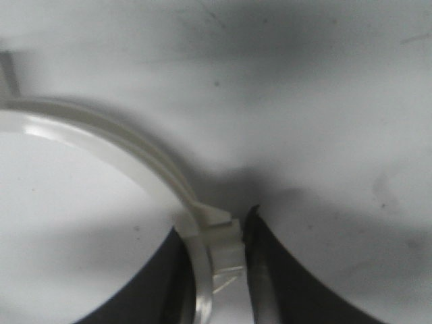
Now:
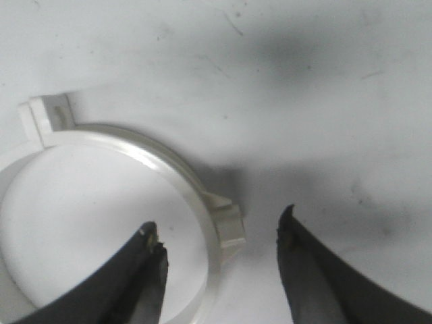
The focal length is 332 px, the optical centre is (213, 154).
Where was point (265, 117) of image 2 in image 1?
[270, 87]
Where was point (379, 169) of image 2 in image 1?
[412, 165]
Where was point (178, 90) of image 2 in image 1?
[154, 42]
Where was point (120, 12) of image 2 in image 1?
out of view
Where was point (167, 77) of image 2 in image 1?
[138, 22]
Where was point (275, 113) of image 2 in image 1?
[283, 83]
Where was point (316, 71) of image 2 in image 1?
[344, 27]
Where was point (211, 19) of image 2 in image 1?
out of view
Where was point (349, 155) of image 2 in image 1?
[375, 145]
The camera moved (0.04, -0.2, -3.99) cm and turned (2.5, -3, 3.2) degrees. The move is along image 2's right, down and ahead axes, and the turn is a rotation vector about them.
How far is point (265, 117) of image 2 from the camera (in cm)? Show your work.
In image 1: (270, 87)
Lens distortion: small
Corrected for the turn = (270, 87) rotated by (-2.5, 3, -3.2) degrees = (284, 98)
Disparity in x = 284 - 265 = 19 px
Pixels from centre = 284 - 213 = 71 px
Depth = (focal length × move right - pixels from centre × move ahead) / disparity = (332 × 0.04 - 71 × (-3.99)) / 19 = (13.28 - (-283.29)) / 19 = 296.57 / 19 = 15.6 cm
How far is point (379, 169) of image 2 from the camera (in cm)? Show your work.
In image 1: (412, 165)
Lens distortion: small
Corrected for the turn = (412, 165) rotated by (-2.5, 3, -3.2) degrees = (438, 168)
Disparity in x = 438 - 379 = 59 px
Pixels from centre = 438 - 213 = 225 px
Depth = (focal length × move right - pixels from centre × move ahead) / disparity = (332 × 0.04 - 225 × (-3.99)) / 59 = (13.28 - (-897.75)) / 59 = 911.03 / 59 = 15.4 cm
